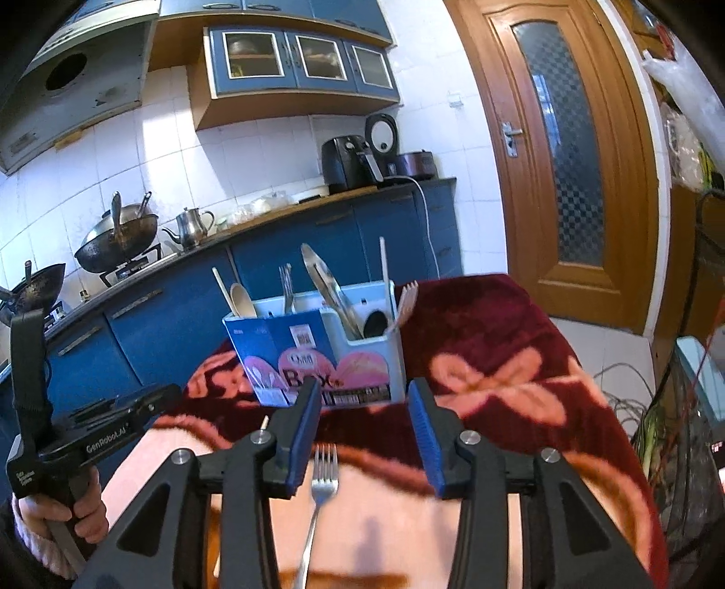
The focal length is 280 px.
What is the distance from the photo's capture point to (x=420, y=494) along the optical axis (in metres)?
0.178

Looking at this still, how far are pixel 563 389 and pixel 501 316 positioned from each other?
167 millimetres

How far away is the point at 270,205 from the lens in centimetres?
101.5

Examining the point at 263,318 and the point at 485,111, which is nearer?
the point at 263,318

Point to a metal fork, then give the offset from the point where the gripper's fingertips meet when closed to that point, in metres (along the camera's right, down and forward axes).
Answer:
(323, 476), offset (-0.036, 0.104, 0.082)

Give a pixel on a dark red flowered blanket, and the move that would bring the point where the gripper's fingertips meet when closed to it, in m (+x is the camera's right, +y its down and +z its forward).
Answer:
(499, 345), offset (0.170, 0.002, 0.192)

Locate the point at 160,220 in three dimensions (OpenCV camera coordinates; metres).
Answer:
(-0.836, -0.385, 0.871)

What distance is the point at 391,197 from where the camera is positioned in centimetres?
106.9

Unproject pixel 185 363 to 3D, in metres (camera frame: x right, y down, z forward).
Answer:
(-0.472, 0.130, 0.621)

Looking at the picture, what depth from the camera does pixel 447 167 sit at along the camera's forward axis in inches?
53.40

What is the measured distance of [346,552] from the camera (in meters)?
0.144

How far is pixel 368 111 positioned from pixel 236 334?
170.2cm

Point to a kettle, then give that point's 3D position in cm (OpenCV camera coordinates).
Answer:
(193, 226), at (-66.5, -34.3, 90.1)

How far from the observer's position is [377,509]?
0.573 feet

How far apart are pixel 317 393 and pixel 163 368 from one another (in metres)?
0.693

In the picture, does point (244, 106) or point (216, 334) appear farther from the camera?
point (244, 106)

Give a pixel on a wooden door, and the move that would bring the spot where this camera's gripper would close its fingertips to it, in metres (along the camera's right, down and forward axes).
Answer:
(567, 149), offset (0.943, -0.800, 0.725)

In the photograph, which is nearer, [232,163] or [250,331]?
[250,331]

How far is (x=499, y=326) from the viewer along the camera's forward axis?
35.2 cm

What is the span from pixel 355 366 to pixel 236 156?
1.244 m

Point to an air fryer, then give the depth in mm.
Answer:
(347,163), 1118 mm

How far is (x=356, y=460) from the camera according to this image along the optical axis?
0.223 metres

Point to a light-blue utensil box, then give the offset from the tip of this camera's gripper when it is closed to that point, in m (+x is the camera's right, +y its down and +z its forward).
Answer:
[317,354], offset (-0.045, 0.002, 0.136)
